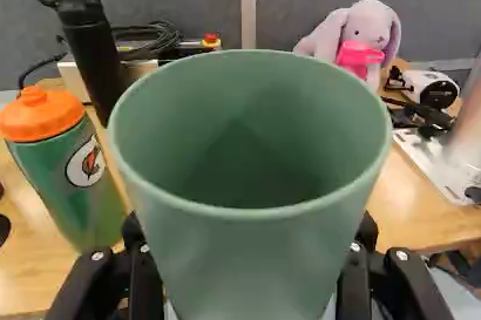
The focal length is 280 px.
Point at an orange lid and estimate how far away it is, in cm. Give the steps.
Location: (42, 114)
Edge pixels: (41, 88), (41, 140)
Size in pixels = 140 - 88 = 52 px
Physical size ≈ 5.1 cm
Depth = focal length * physical size / size in pixels = 280 * 5.1 / 52 = 27.5 cm
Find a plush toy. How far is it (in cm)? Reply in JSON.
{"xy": [371, 24], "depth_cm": 60.5}
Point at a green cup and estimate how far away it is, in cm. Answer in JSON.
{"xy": [250, 152], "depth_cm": 12.9}
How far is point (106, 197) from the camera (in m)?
0.342
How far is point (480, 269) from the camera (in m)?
0.428
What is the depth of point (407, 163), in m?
0.508
